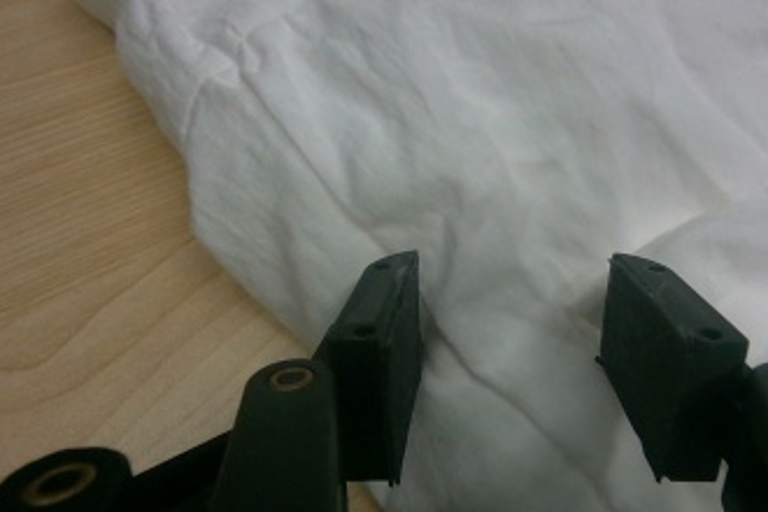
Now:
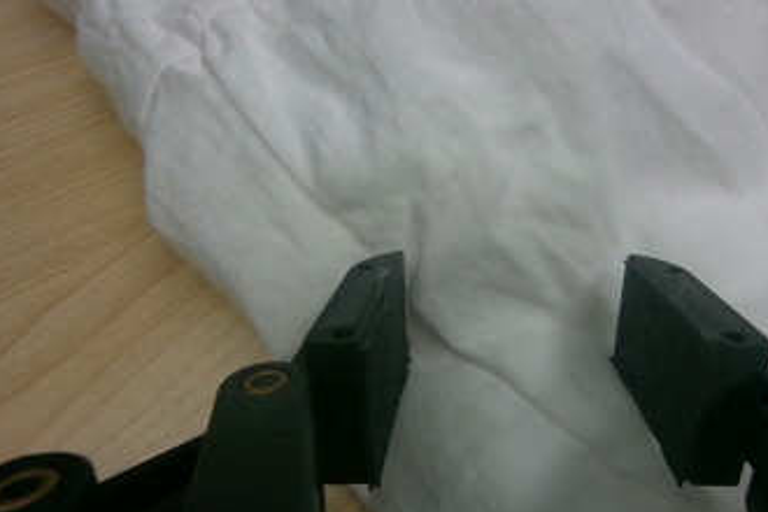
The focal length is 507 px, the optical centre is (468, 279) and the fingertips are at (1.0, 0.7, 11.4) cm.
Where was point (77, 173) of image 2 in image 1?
[123, 173]
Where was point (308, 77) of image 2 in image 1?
[345, 92]
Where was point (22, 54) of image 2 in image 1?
[64, 51]
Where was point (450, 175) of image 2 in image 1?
[484, 198]
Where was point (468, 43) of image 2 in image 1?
[503, 76]
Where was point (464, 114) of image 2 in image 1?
[494, 145]
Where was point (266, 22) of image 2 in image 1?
[301, 34]
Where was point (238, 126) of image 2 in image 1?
[277, 140]
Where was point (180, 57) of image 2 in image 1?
[218, 71]
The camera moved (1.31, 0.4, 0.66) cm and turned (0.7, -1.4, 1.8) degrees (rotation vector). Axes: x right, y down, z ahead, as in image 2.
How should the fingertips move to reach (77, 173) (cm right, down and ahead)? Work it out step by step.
Match in image 1: (123, 173)
Lens distortion: small
With the camera's turn undone = (123, 173) rotated by (-0.7, 1.4, -1.8) degrees = (139, 192)
Shift in x = 139 - 77 = 62 px
Pixels from centre = 139 - 468 = -329 px
Depth = (focal length × move right - pixels from centre × move ahead) / shift = (507 × 1.31 - (-329) × 0.66) / 62 = (664.17 - (-217.14)) / 62 = 881.31 / 62 = 14.2 cm
Right of the camera ≈ -11.1 cm
Down from the camera ≈ -3.0 cm
From the fingertips = (right, down, depth) - fingertips = (-11.1, -3.0, 14.2) - (1.0, 0.7, 11.4) = (-12.1, -3.7, 2.8) cm
Would the fingertips close on that exact spot? no
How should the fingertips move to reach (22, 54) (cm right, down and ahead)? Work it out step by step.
Match in image 1: (64, 51)
Lens distortion: small
With the camera's turn undone = (64, 51) rotated by (-0.7, 1.4, -1.8) degrees = (79, 75)
Shift in x = 79 - 22 = 57 px
Pixels from centre = 79 - 468 = -389 px
Depth = (focal length × move right - pixels from centre × move ahead) / shift = (507 × 1.31 - (-389) × 0.66) / 57 = (664.17 - (-256.74)) / 57 = 920.91 / 57 = 16.2 cm
Right of the camera ≈ -14.4 cm
Down from the camera ≈ -7.3 cm
From the fingertips = (right, down, depth) - fingertips = (-14.4, -7.3, 16.2) - (1.0, 0.7, 11.4) = (-15.4, -8.0, 4.8) cm
Would the fingertips close on that exact spot? no
